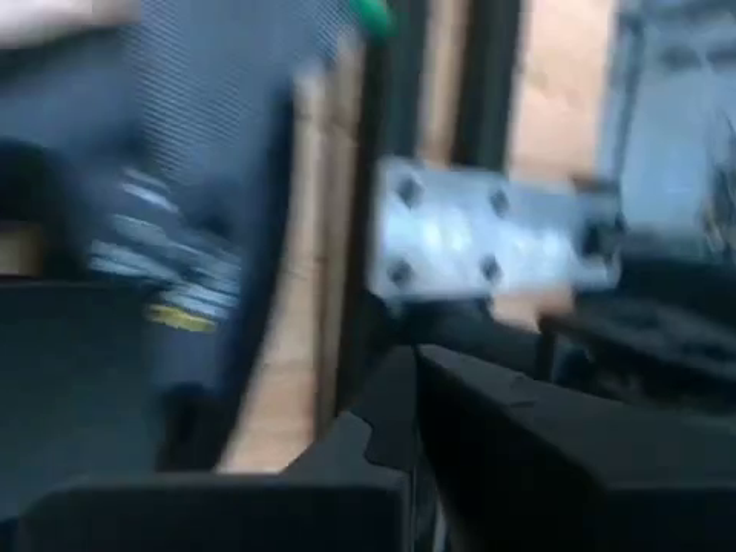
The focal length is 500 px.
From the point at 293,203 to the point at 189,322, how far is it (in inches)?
2.09

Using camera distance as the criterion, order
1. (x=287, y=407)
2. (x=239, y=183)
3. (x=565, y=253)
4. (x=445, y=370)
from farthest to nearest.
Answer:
(x=565, y=253) → (x=287, y=407) → (x=239, y=183) → (x=445, y=370)

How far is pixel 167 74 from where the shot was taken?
12.9 centimetres

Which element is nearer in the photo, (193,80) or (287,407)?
(193,80)

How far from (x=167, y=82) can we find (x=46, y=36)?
3.0 centimetres

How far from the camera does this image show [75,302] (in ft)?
0.434

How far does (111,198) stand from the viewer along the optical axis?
133 mm

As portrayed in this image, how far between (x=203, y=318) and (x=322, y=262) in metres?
0.056

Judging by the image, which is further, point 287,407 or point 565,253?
point 565,253

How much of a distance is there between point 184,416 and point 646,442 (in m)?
0.142

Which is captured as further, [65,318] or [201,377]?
[201,377]

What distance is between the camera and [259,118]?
0.146 m

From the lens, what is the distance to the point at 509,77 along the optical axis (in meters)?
0.220

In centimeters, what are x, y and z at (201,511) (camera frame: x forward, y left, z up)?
(3.5, 1.2, -1.7)

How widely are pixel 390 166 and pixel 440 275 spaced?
51 millimetres

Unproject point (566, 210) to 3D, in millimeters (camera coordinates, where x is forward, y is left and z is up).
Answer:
(257, -102, 33)

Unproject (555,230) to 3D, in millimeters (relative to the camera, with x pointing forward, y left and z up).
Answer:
(254, -95, 23)

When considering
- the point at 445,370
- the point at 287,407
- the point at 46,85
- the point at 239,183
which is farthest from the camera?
the point at 287,407

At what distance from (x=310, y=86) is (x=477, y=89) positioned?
3.04 inches

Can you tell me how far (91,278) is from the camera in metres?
0.134

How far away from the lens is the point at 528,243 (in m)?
0.239

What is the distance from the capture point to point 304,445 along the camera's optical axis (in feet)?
0.682

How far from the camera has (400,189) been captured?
0.184m
